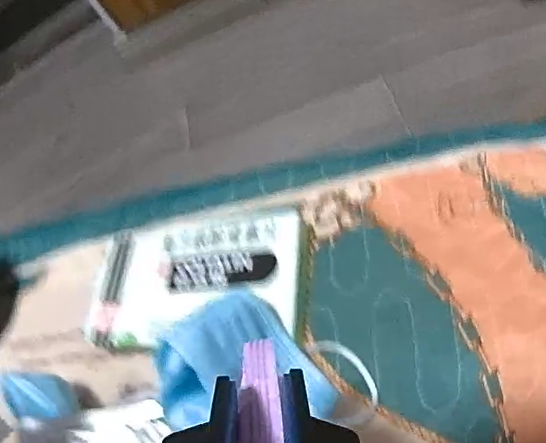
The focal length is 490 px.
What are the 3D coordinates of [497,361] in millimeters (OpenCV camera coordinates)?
(98, 59, 191)

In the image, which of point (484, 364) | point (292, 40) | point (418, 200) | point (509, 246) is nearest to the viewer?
point (484, 364)

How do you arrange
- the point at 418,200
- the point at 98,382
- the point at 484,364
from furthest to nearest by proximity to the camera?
the point at 98,382
the point at 418,200
the point at 484,364

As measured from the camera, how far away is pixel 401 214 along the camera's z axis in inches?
9.76

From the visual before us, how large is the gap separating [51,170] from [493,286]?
33.54 inches

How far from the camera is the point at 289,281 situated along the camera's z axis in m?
0.236

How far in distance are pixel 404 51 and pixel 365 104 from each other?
116mm

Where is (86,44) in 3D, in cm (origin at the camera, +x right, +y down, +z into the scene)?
(-46.8, -46.1, 112.6)

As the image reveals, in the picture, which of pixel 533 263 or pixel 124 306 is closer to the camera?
pixel 533 263

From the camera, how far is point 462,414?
186 mm

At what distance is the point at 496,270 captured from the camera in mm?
212

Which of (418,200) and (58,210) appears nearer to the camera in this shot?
(418,200)

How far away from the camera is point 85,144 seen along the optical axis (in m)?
0.859

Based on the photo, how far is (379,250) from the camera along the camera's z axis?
244 mm

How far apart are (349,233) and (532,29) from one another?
555 millimetres

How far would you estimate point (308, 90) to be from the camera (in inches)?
27.13

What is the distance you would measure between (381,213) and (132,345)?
15.3cm

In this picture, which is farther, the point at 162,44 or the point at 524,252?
the point at 162,44

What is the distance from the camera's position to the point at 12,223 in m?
0.838

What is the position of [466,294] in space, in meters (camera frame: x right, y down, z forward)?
(0.090, 0.032, 0.213)

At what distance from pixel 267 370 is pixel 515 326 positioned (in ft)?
0.417

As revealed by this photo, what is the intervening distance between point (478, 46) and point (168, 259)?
557 millimetres

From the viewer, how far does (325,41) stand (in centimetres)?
73.7
